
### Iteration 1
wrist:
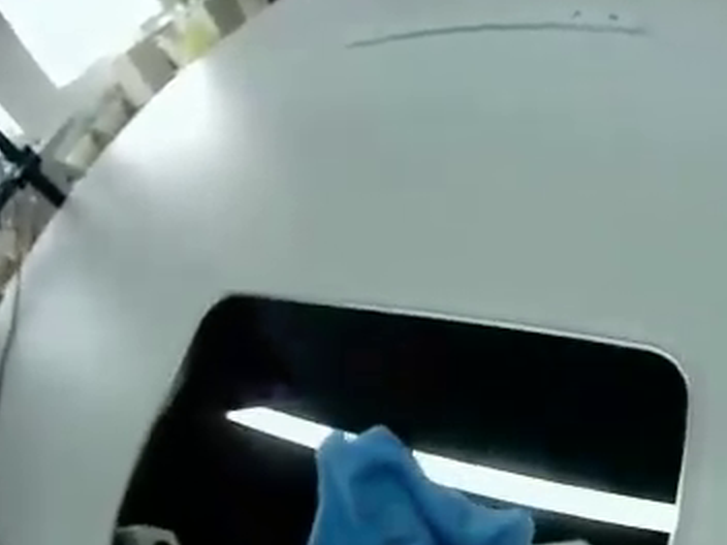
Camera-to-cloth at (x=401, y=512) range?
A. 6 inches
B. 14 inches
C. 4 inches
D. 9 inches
C
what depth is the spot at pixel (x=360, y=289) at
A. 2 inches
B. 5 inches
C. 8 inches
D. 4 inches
C

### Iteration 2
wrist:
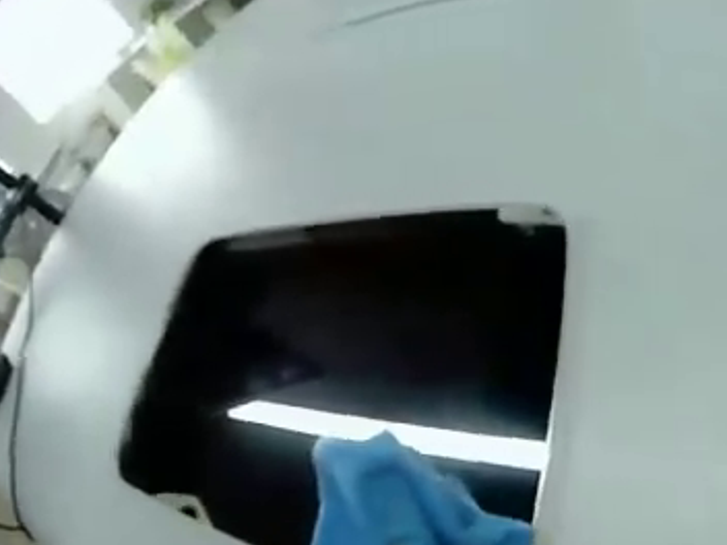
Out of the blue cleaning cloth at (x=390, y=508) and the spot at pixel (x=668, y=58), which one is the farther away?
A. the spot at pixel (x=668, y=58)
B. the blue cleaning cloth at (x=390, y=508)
A
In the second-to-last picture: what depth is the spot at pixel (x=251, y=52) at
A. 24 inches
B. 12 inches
A
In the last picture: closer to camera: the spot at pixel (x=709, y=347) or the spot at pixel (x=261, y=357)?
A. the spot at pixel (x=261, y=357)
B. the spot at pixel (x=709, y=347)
B
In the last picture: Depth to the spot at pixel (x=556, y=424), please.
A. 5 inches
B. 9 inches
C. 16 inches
A
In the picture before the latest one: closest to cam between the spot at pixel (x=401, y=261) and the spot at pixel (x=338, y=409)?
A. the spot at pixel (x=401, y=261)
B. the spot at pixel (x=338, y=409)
B
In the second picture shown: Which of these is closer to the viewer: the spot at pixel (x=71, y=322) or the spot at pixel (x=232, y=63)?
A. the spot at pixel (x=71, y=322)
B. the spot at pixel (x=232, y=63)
A
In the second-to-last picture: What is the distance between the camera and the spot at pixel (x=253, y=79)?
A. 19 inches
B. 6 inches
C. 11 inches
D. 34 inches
A
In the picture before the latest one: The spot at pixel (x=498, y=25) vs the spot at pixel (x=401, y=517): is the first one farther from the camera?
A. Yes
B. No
A
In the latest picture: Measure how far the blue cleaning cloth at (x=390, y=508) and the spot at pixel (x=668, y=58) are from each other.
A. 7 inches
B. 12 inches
B
